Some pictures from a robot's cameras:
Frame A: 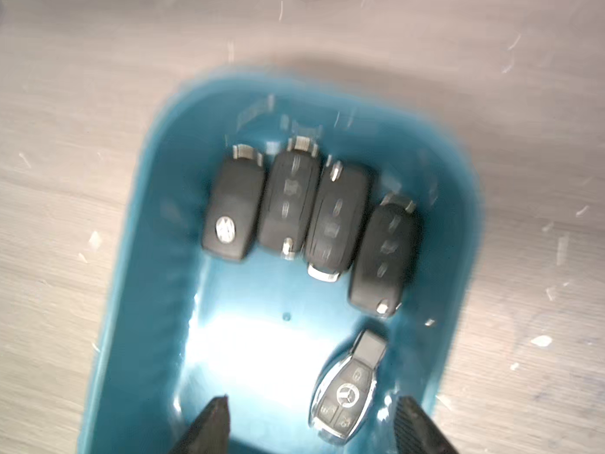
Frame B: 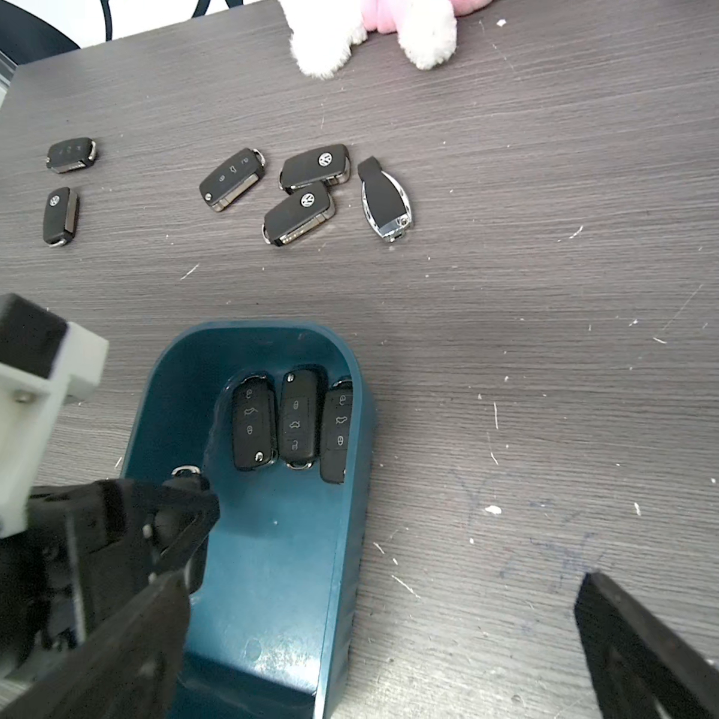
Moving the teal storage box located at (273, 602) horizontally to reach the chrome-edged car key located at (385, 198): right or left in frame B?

Right.

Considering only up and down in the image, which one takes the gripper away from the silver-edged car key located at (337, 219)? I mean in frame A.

Down.

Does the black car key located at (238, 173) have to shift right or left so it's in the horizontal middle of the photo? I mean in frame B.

Right.

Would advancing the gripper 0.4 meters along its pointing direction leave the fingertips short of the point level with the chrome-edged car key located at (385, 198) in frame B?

No.

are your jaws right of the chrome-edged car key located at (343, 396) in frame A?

No.

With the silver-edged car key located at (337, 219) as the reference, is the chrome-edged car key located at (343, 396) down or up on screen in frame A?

Down.

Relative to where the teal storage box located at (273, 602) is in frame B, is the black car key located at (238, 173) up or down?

Up.

